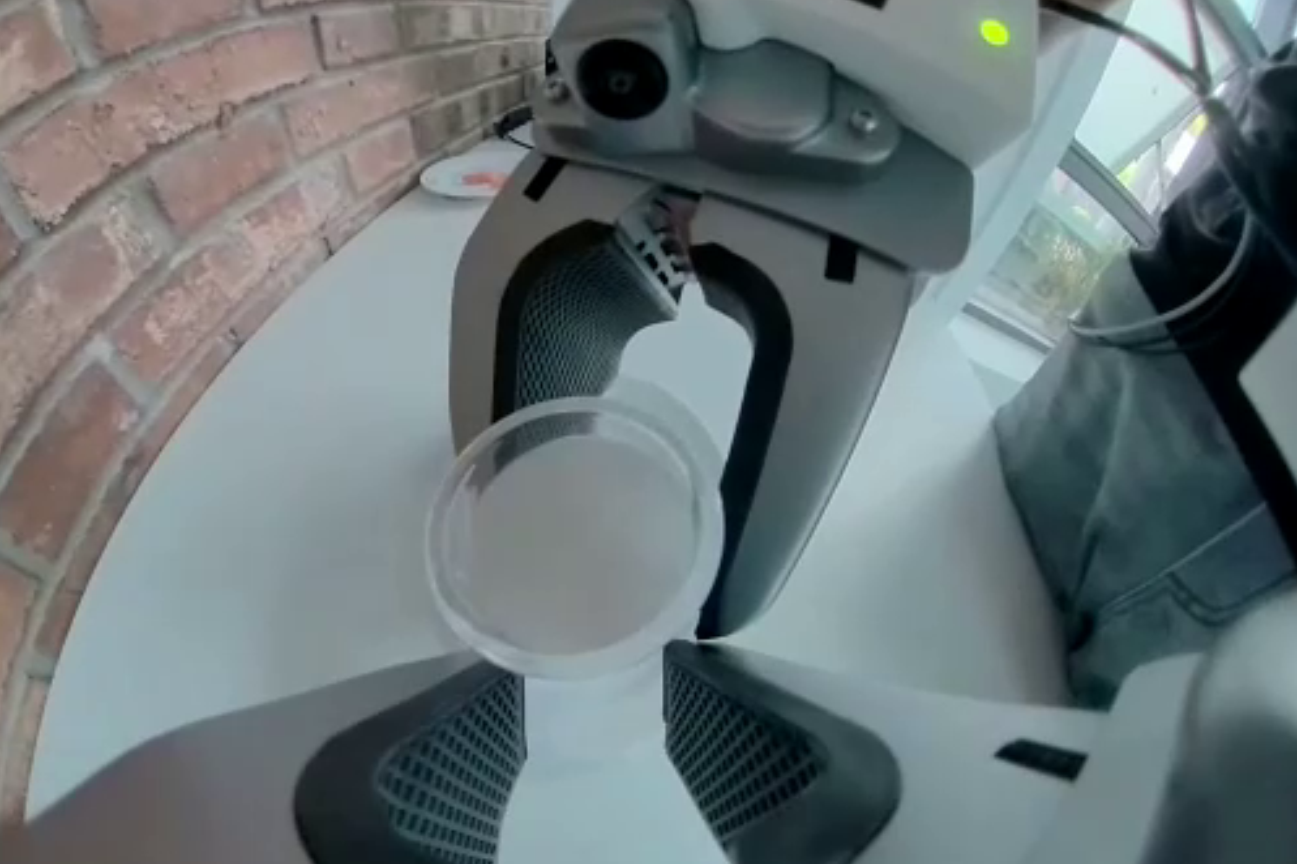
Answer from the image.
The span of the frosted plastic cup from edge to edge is 2.2 inches.
